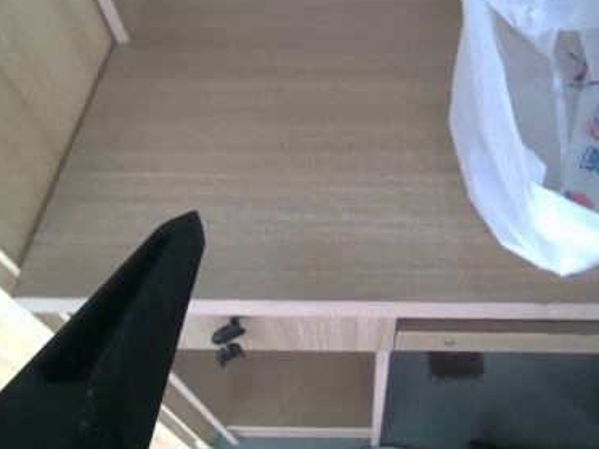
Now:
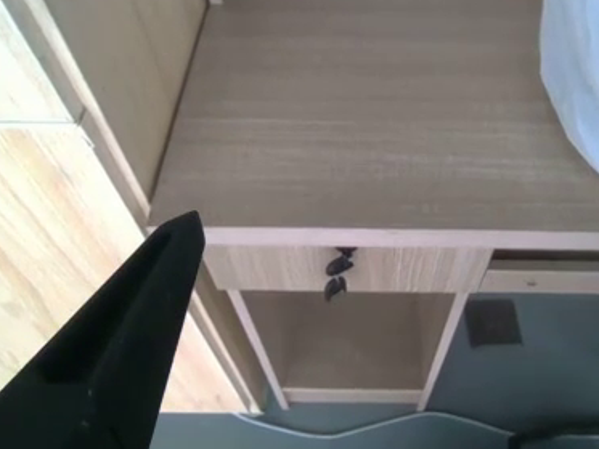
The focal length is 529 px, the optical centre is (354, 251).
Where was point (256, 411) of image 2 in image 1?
[204, 447]
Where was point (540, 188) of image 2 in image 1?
[442, 251]
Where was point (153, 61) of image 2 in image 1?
[23, 116]
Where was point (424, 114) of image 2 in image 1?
[327, 166]
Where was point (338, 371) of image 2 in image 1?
[285, 408]
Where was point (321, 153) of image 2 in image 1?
[210, 211]
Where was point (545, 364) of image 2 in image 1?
[506, 397]
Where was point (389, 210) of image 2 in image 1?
[273, 278]
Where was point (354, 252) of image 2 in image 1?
[242, 319]
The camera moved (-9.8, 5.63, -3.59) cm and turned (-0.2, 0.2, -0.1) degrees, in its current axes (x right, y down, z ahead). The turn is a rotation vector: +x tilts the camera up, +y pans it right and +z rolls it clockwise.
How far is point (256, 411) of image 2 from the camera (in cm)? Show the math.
In image 1: (204, 447)
Lens distortion: small
Without the rotation = (204, 447) rotated by (0.2, -0.2, 0.1) degrees = (202, 445)
Shift in x = 202 - 256 = -54 px
Pixels from centre = 202 - 354 = -152 px
Depth = (focal length * move right - pixels from centre * move ahead) / shift = (529 * (-9.8) - (-152) * (-3.59)) / (-54) = (-5184.2 - 545.68) / (-54) = -5729.88 / (-54) = 106.1 cm
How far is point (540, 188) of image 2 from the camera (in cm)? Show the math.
In image 1: (442, 251)
Lens distortion: small
Without the rotation = (442, 251) rotated by (0.2, -0.2, 0.1) degrees = (440, 249)
Shift in x = 440 - 540 = -100 px
Pixels from centre = 440 - 354 = 86 px
Depth = (focal length * move right - pixels from centre * move ahead) / shift = (529 * (-9.8) - 86 * (-3.59)) / (-100) = (-5184.2 - (-308.74)) / (-100) = -4875.46 / (-100) = 48.8 cm
